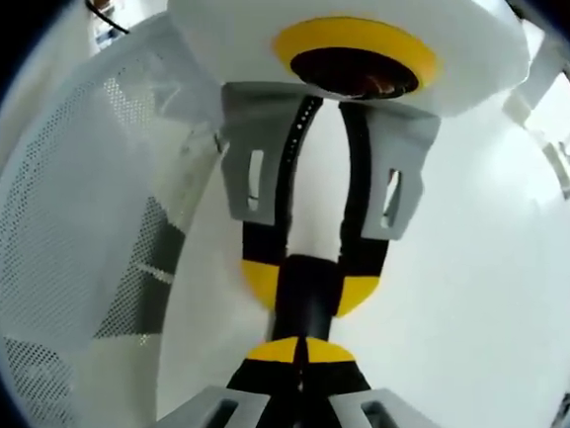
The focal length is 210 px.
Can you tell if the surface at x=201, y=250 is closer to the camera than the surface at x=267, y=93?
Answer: No.
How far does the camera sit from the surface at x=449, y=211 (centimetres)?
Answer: 17.5
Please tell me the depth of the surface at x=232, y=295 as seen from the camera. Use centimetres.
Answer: 14.4
